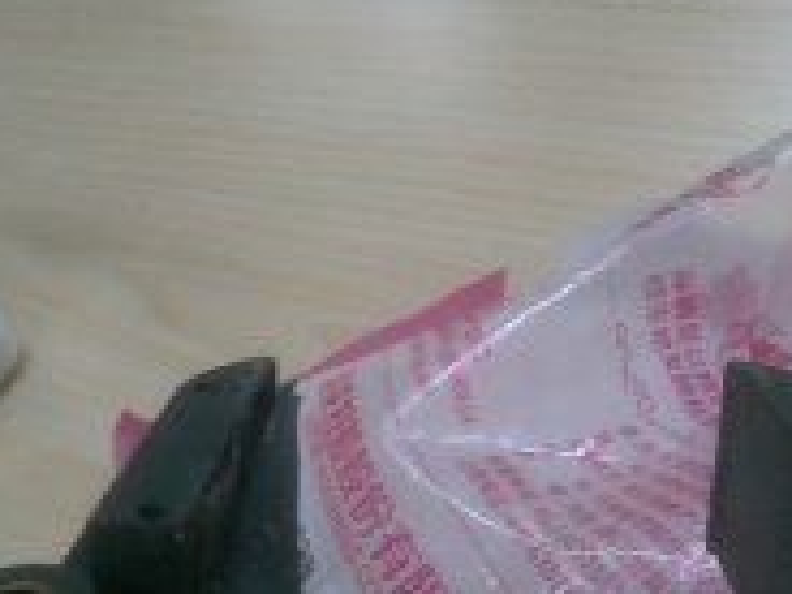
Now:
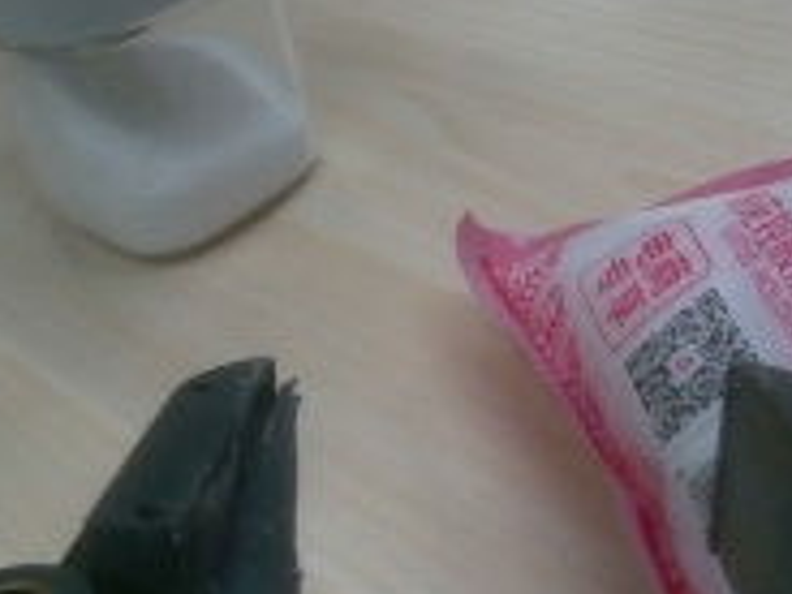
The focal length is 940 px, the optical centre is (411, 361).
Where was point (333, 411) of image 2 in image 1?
out of view
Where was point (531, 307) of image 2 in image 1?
hidden
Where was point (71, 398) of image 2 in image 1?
out of view
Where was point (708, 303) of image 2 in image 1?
hidden
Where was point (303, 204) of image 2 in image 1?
[8, 406]
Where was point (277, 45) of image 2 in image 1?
out of view
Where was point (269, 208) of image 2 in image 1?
out of view
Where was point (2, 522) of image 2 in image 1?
out of view
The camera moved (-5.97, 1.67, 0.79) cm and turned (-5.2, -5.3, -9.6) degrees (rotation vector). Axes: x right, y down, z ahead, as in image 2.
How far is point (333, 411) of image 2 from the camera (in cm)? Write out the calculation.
Match in image 1: out of view, so can't triangulate
Estimated depth ≈ 21.7 cm
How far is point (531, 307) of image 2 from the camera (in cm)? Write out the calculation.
Match in image 1: hidden, so can't triangulate
Estimated depth ≈ 20.6 cm
